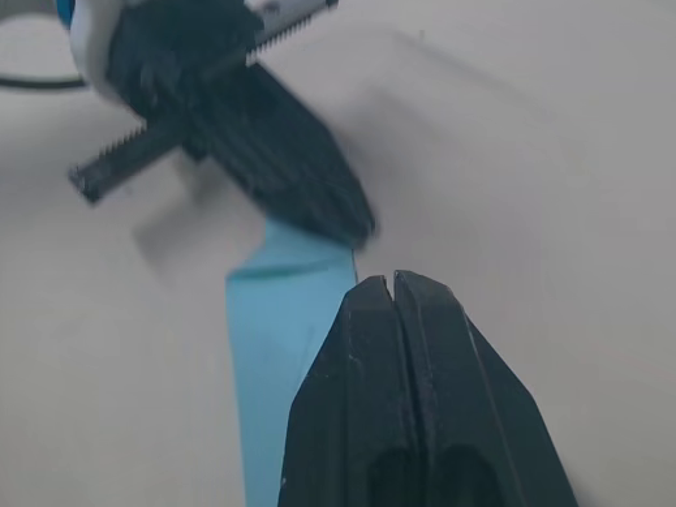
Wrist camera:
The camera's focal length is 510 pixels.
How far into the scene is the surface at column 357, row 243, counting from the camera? 16.5 centimeters
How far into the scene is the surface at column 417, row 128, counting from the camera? 21.2 centimeters
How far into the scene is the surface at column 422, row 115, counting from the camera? 21.6 centimeters
